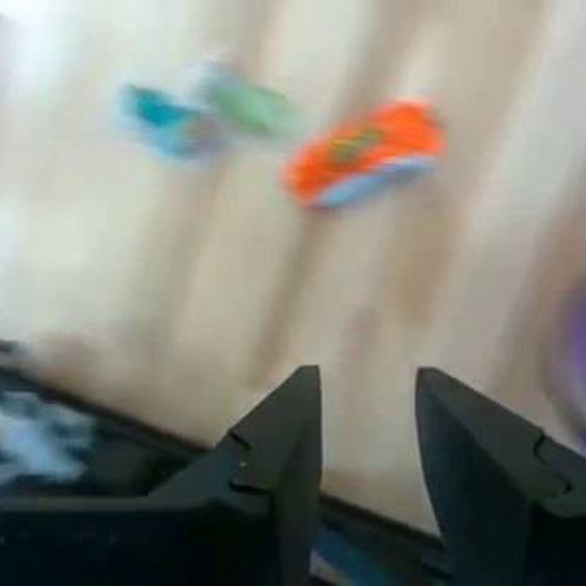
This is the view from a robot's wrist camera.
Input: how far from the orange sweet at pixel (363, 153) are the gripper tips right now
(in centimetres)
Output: 18.6 cm
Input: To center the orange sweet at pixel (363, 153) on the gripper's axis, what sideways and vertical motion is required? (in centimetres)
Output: right 1.1 cm, up 3.2 cm
